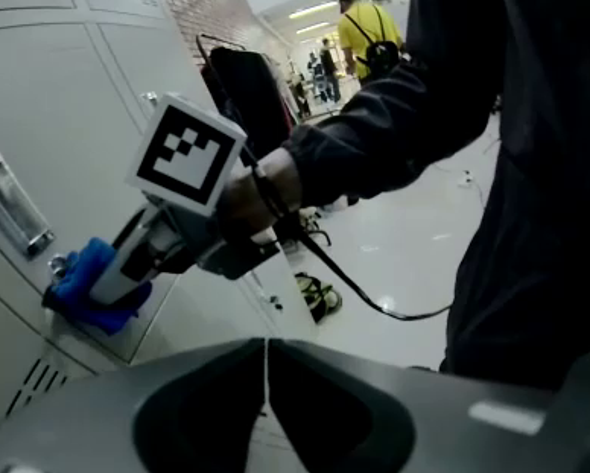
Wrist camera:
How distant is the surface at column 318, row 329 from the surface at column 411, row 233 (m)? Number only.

0.854

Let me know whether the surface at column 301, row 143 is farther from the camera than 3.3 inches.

yes

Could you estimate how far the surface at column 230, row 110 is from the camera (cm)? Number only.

98.4

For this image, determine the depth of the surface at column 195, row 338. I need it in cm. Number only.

32.3

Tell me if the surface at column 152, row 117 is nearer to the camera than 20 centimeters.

yes

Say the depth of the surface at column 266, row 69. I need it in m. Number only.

1.160

